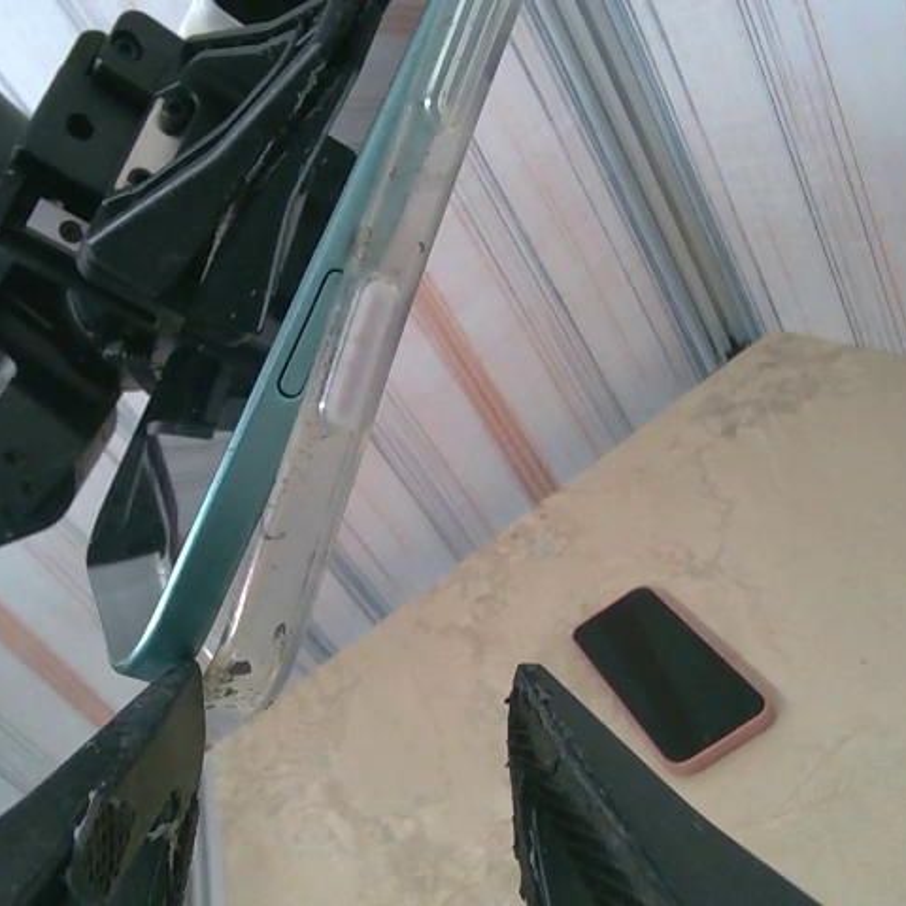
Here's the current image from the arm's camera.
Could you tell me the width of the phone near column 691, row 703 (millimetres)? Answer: around 70 millimetres
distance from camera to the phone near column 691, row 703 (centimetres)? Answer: around 46.4 centimetres
